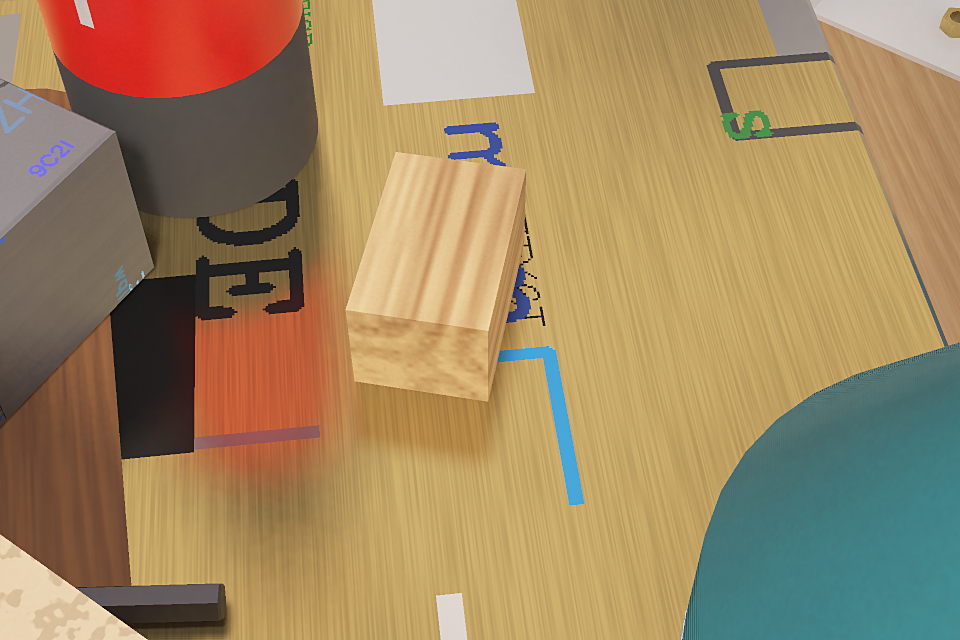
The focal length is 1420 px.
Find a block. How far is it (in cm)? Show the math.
Pixel: (438, 276)
Edges: (409, 389), (460, 161)
Size in pixels = √((460 - 409)² + (389 - 161)²) = 234 px
Real size ≈ 5.4 cm
Distance from the camera = focal length · real size / size in pixels = 1420 · 5.4 / 234 = 32.8 cm
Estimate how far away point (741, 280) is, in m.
0.338
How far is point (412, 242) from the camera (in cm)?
31.2
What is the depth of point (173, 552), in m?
0.294
